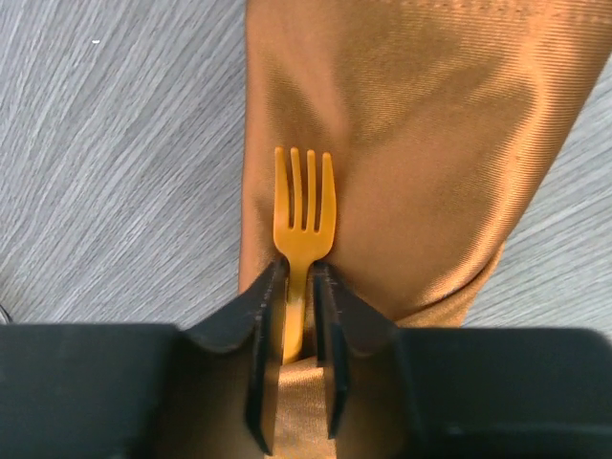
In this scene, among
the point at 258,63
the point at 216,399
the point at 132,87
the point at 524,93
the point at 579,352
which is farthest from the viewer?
the point at 132,87

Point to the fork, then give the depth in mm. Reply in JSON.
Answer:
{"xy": [304, 243], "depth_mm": 136}

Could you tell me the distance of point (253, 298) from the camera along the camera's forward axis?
0.104 metres

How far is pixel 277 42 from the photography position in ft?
0.371

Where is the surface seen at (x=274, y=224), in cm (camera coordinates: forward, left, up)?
(13.6, 1.2, 0.2)

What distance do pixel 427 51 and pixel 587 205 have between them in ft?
0.236

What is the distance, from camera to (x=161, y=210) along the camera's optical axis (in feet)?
0.562

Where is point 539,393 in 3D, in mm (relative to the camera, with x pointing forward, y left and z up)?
(31, -20, -14)

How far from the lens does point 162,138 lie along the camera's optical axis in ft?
0.504

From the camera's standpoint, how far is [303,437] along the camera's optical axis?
0.595 ft

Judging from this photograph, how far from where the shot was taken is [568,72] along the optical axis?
0.303ft

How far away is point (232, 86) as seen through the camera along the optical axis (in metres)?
0.135

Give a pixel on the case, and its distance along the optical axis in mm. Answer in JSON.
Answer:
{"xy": [421, 143], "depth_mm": 109}

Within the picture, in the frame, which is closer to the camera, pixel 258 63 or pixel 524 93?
pixel 524 93

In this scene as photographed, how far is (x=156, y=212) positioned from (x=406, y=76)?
0.125 metres

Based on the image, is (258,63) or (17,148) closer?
(258,63)

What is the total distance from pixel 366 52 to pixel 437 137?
0.102 feet

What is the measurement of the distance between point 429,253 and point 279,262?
5.4 cm

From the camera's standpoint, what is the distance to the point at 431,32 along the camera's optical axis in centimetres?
9.6
